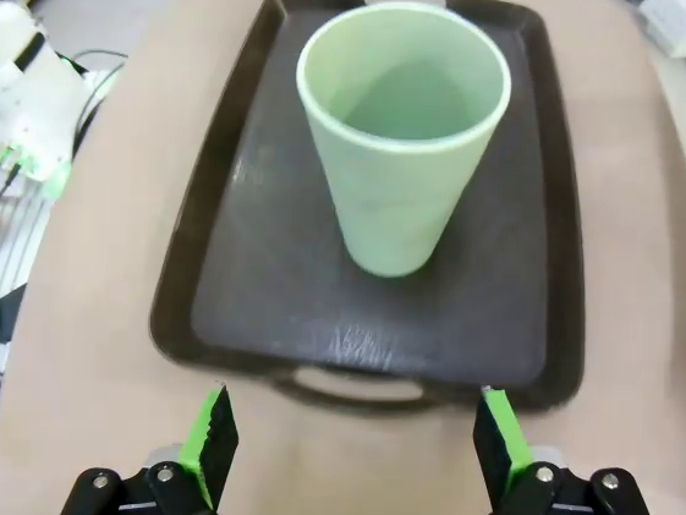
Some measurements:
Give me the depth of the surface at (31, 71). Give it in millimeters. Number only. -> 415
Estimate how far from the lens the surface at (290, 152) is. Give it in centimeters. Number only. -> 35.0
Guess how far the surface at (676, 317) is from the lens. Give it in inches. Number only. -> 11.0
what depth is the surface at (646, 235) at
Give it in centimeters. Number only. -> 30.7
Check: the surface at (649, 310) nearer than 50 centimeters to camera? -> Yes
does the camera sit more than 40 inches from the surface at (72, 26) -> Yes
